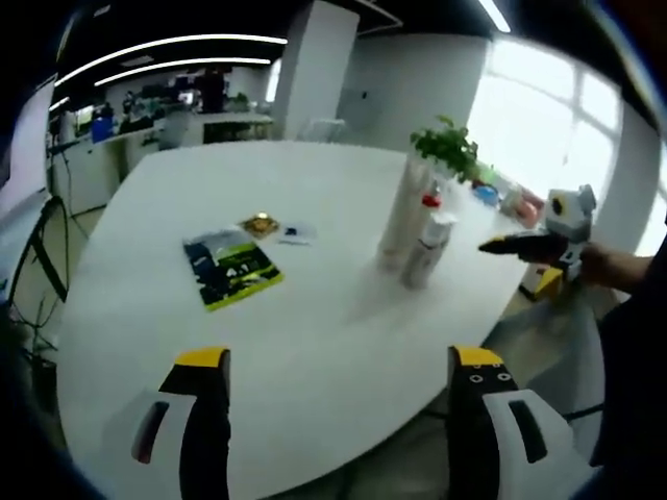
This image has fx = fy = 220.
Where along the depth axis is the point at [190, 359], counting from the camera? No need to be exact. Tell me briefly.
Maybe 3 in.
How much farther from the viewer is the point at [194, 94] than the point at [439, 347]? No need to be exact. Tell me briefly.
107 in.
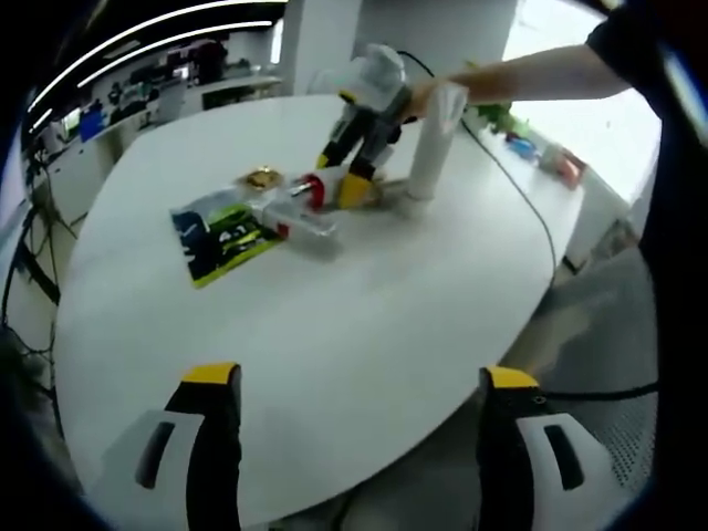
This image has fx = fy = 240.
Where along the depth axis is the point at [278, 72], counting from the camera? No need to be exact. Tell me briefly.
Maybe 83 in.
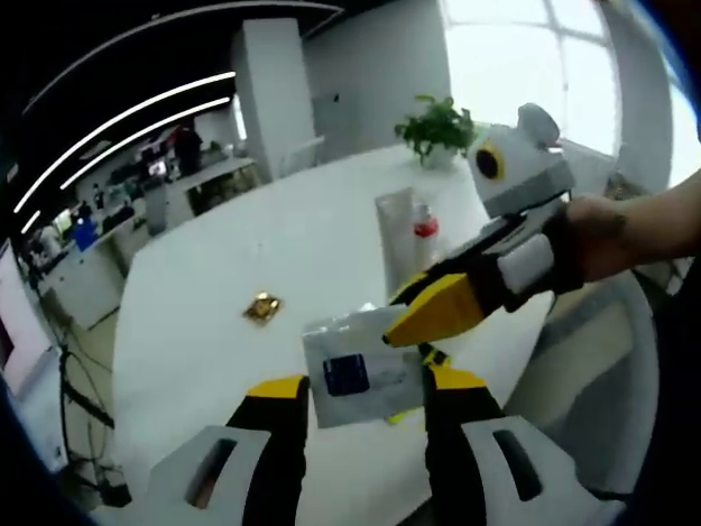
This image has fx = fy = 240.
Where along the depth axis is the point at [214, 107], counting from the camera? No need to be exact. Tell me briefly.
Maybe 148 in.
